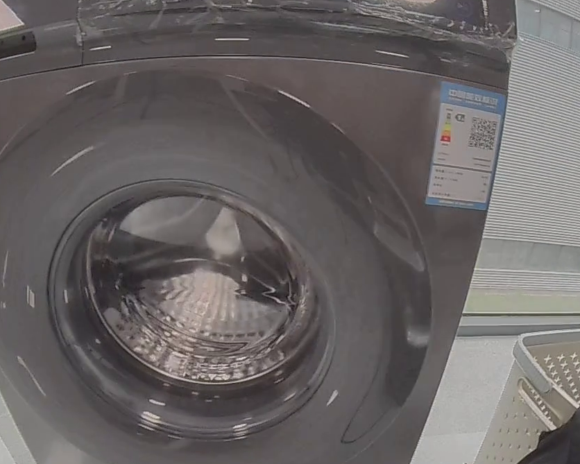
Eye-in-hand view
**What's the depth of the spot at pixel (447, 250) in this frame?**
33.8 cm.

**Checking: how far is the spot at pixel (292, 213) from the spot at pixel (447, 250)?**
15.6 cm.

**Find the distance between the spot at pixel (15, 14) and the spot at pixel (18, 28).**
1.6 cm.

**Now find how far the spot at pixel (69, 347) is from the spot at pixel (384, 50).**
43.4 cm.

